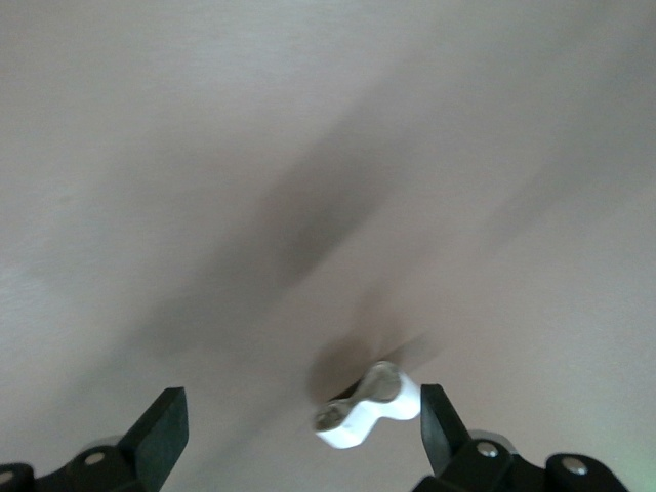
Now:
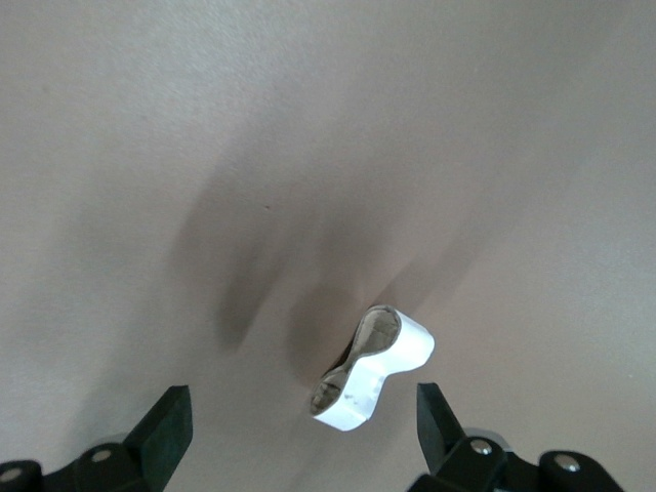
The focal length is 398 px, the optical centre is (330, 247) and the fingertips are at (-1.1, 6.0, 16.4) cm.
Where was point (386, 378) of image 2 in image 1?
[379, 419]
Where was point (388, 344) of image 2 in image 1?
[387, 399]
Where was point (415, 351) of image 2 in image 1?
[408, 406]
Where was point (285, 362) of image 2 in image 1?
[303, 383]
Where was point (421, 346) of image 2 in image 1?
[413, 404]
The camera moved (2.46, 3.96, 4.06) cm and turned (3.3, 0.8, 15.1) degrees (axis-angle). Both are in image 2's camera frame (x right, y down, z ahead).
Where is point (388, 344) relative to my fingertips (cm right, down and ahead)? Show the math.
In image 1: (387, 399)
Lens distortion: small
With the camera's turn undone = (387, 399) rotated by (-3.3, -0.8, -15.1) degrees = (424, 405)
Disparity in y = 405 - 344 = 61 px
Pixels from centre = 405 - 247 = 158 px
Depth = (focal length * move down - pixels from centre * move ahead) / disparity = (398 * 3.96 - 158 * 4.06) / 61 = (1576.08 - 641.48) / 61 = 934.6 / 61 = 15.3 cm
Right of the camera = (x - centre x) * depth / focal length = (388 - 330) * 15.3 / 398 = 2.2 cm
Down from the camera = (y - centre y) * depth / focal length = (344 - 247) * 15.3 / 398 = 3.7 cm
Offset = (right, down, depth) - fingertips = (2.2, 3.7, 15.3) - (-1.1, 6.0, 16.4) = (3.3, -2.3, -1.1) cm
If I closed now, would that point be between the fingertips? no
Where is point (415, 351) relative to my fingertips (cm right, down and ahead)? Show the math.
In image 1: (408, 406)
Lens distortion: small
With the camera's turn undone = (408, 406) rotated by (-3.3, -0.8, -15.1) degrees = (447, 406)
Disparity in y = 406 - 351 = 55 px
Pixels from centre = 406 - 247 = 159 px
Depth = (focal length * move down - pixels from centre * move ahead) / disparity = (398 * 3.96 - 159 * 4.06) / 55 = (1576.08 - 645.54) / 55 = 930.54 / 55 = 16.9 cm
Right of the camera = (x - centre x) * depth / focal length = (415 - 330) * 16.9 / 398 = 3.6 cm
Down from the camera = (y - centre y) * depth / focal length = (351 - 247) * 16.9 / 398 = 4.4 cm
Offset = (right, down, depth) - fingertips = (3.6, 4.4, 16.9) - (-1.1, 6.0, 16.4) = (4.7, -1.6, 0.5) cm
If I closed now, would that point be between the fingertips? maybe
